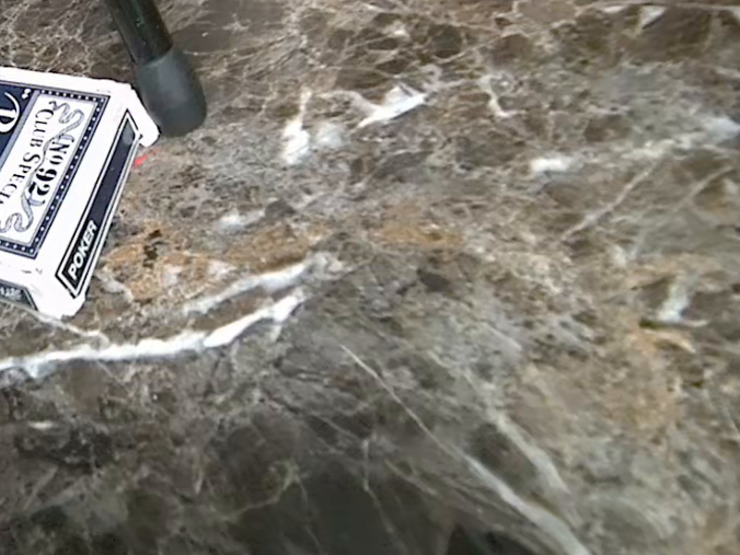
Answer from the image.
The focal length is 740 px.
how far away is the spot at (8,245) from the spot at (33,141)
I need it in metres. Best guess: 0.033 metres.
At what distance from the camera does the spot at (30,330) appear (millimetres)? Looks like 183 millimetres.
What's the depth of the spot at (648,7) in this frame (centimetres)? 24.4 centimetres from the camera.
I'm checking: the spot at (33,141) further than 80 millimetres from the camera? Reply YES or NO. YES
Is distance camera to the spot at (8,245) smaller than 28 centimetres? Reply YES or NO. YES
